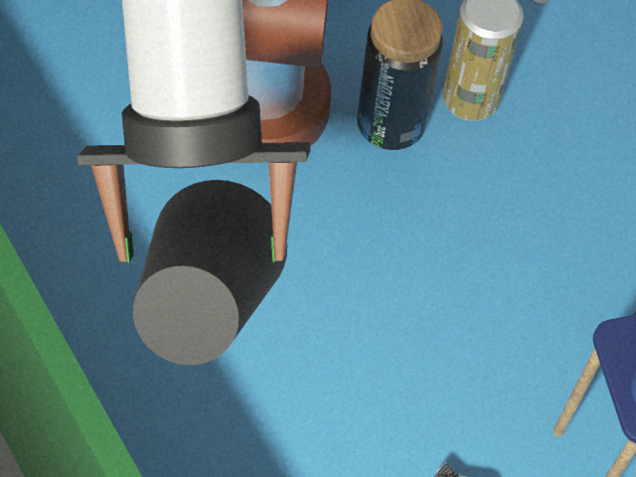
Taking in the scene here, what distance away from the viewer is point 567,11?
1419mm

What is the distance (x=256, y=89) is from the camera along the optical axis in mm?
1265

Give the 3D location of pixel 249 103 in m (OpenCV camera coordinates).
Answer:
(-0.038, -0.076, 0.836)

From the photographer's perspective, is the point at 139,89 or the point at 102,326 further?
the point at 102,326

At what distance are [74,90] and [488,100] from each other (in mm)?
375

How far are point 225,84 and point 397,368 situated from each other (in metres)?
0.481

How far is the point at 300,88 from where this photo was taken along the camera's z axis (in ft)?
4.256

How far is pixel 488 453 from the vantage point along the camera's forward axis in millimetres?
1202

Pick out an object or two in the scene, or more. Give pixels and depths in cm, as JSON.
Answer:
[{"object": "jar", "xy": [398, 74], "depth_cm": 122.5}, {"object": "cup", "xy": [205, 270], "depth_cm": 80.9}]

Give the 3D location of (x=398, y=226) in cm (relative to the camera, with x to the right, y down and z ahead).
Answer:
(7.1, -1.1, 129.9)

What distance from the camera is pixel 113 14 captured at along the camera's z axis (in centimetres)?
139.4

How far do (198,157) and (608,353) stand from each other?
373 mm

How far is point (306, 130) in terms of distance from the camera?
130.3 centimetres

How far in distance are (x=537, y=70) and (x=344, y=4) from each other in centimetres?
19.2

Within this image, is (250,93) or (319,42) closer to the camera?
(319,42)

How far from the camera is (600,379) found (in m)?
1.238

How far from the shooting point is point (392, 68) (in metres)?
1.221

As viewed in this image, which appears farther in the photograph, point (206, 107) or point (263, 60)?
point (263, 60)
